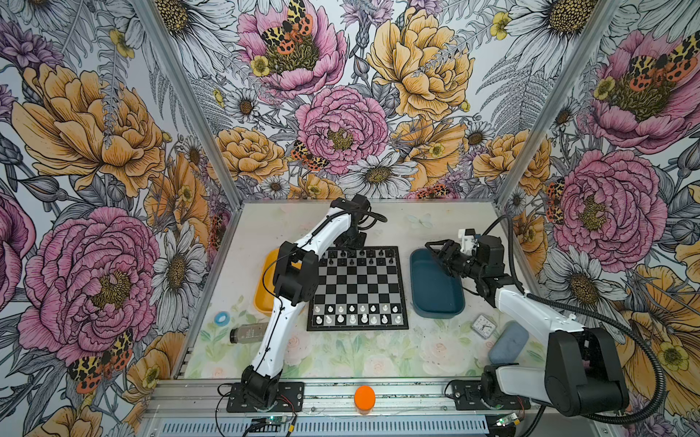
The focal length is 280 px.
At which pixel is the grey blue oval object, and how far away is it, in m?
(508, 345), 0.812 m
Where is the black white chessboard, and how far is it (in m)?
(356, 288), 0.947 m
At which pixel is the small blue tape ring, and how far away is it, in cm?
(222, 318), 89.0 cm
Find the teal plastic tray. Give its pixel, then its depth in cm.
(437, 293), 93.0 cm
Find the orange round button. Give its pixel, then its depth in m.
(364, 397), 0.670 m
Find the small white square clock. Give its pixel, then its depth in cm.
(483, 325), 86.3 cm
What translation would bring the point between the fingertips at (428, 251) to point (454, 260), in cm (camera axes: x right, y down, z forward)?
4.7, 1.8, -9.2
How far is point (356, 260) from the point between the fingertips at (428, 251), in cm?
27.6
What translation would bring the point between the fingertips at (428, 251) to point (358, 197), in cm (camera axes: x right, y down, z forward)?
-22.2, -16.8, 0.2
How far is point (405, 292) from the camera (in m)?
0.950
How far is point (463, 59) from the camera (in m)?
0.842
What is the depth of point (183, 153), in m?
0.903
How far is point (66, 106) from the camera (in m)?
0.537
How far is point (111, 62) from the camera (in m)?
0.635
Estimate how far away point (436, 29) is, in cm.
78.4
